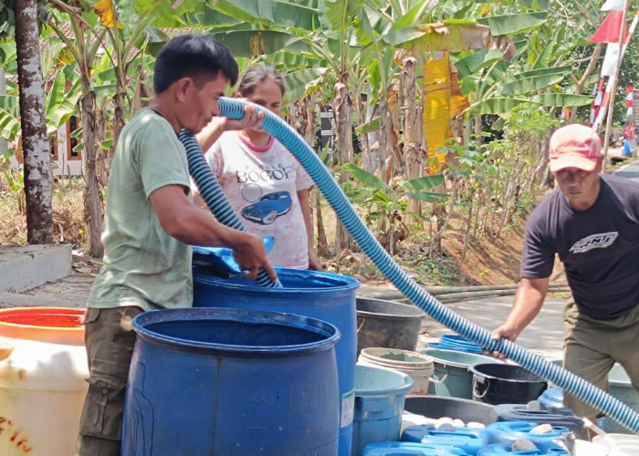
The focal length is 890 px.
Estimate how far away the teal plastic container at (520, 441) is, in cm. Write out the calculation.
Opposite edges: (486, 438), (574, 438)
Actual size ≈ 38.8 cm
Apparent size = 574 − 486 = 88 px
Distance = focal length × actual size ÷ apparent size = 890 × 38.8 ÷ 88 = 392.4 cm
